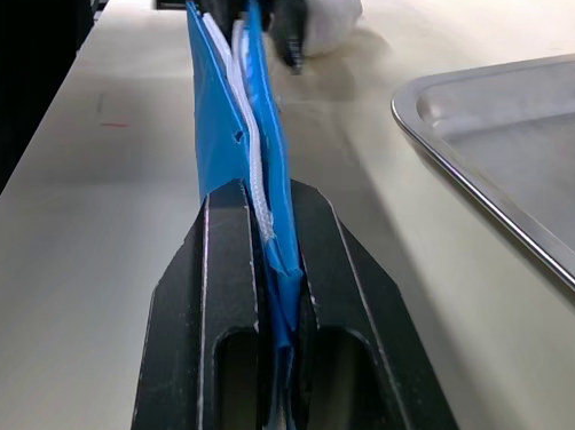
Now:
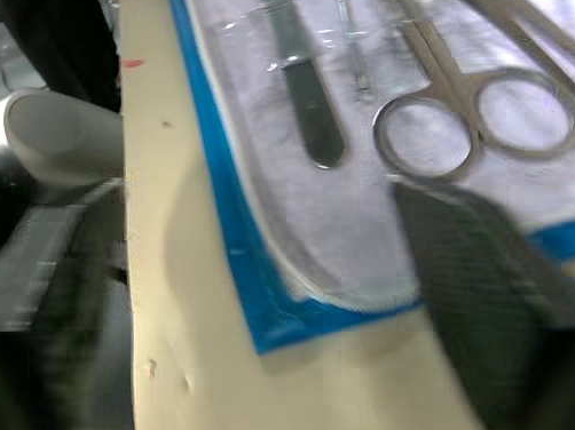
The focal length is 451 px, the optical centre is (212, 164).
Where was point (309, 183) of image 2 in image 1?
out of view
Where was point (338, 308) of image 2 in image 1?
out of view
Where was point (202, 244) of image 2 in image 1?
out of view
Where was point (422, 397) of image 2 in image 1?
out of view
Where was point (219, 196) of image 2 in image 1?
out of view
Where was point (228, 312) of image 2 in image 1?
out of view
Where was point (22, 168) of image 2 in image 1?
out of view
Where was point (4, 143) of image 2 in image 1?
out of view
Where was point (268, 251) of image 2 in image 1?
out of view
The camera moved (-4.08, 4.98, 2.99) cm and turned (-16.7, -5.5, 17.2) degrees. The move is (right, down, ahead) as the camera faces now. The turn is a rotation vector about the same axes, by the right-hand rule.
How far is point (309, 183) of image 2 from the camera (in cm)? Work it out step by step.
Match in image 1: out of view, so can't triangulate
Depth by eye ≈ 11.5 cm
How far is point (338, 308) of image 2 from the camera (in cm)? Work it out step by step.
Match in image 1: out of view, so can't triangulate
Depth by eye ≈ 9.8 cm
